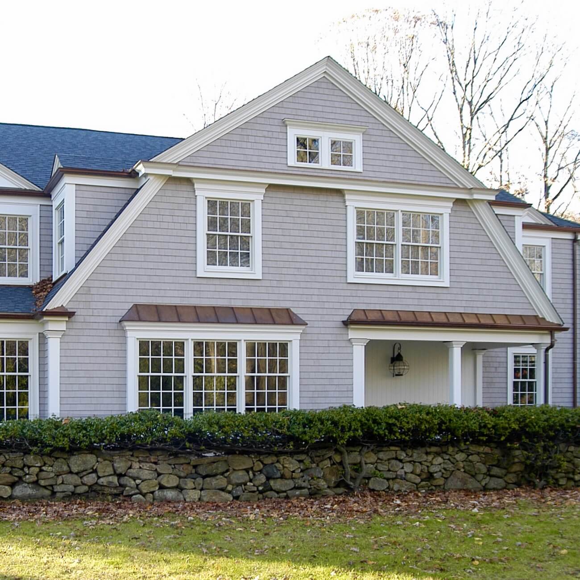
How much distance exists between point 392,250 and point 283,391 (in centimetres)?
362

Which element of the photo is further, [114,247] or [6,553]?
[114,247]

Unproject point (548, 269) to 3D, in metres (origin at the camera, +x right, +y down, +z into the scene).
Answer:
(6.28, -0.50, 20.00)

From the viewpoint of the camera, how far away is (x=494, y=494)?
1334 centimetres

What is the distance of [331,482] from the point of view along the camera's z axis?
12820 millimetres

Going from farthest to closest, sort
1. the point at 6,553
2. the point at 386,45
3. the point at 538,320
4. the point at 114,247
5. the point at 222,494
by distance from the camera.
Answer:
the point at 386,45 > the point at 538,320 > the point at 114,247 > the point at 222,494 > the point at 6,553

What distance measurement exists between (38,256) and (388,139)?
7.29m

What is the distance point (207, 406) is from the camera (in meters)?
14.7

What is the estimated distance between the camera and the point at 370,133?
53.3 feet

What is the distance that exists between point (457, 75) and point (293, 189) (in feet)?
57.1

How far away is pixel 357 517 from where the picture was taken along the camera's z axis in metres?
11.2

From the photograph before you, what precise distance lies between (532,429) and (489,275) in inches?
158

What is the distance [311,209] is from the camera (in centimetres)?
1578

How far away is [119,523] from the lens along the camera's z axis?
10.5 m

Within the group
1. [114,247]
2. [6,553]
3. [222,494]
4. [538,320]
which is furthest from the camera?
[538,320]

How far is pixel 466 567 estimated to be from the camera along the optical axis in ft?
29.2

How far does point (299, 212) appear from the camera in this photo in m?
15.7

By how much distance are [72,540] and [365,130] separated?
387 inches

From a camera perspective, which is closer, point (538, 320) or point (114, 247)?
point (114, 247)

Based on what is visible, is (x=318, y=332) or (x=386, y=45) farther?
(x=386, y=45)

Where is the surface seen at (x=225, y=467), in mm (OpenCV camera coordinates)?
(-962, 2646, 12281)

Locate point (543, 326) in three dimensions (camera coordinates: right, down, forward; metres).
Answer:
(5.16, 0.75, 16.73)

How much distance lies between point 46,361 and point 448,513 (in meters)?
7.31
